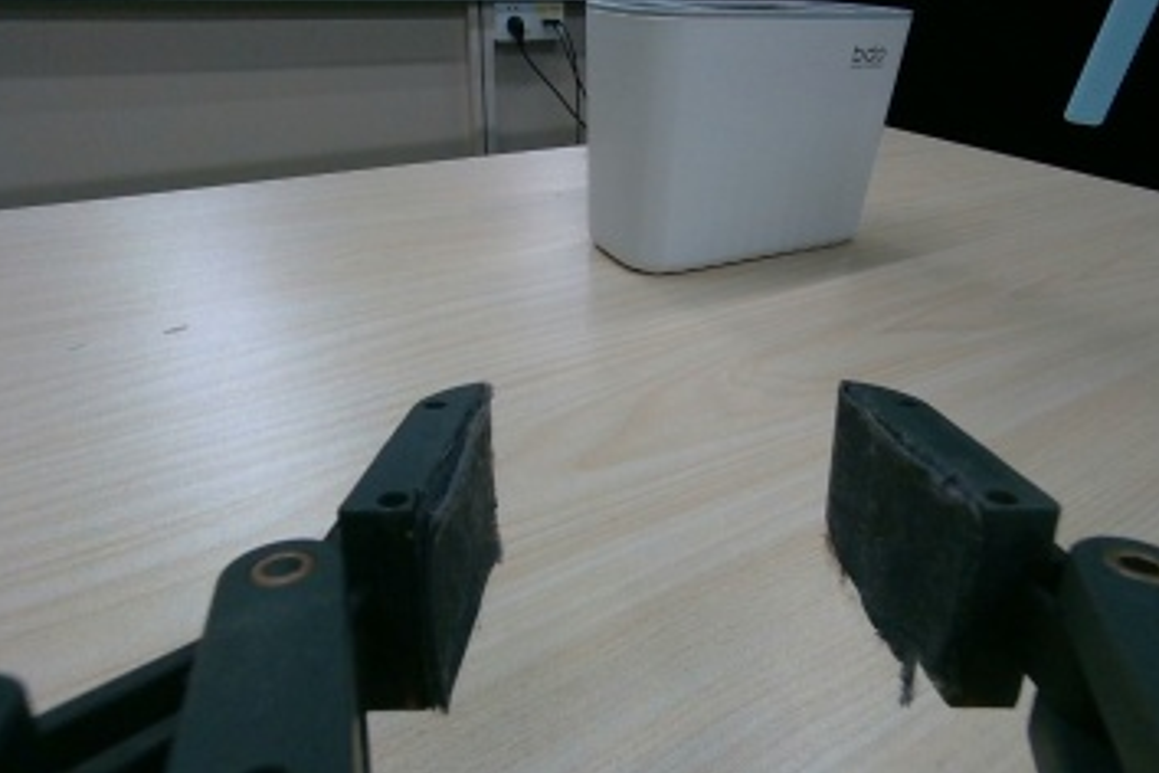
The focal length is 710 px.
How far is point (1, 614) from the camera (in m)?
0.156
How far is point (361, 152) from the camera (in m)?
1.575
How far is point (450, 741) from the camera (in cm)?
13.6
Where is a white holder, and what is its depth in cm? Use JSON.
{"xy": [741, 129], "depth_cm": 31.0}
